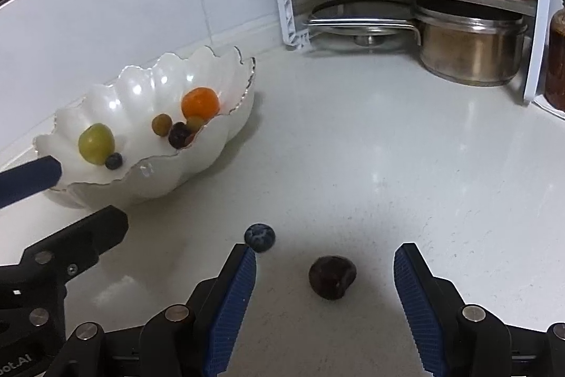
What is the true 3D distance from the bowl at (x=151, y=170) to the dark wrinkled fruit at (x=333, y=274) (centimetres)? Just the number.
15.0

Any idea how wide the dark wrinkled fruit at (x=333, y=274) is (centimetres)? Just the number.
2.6

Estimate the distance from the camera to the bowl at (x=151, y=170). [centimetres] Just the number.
21.7

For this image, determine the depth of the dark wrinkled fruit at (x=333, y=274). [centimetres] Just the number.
18.4

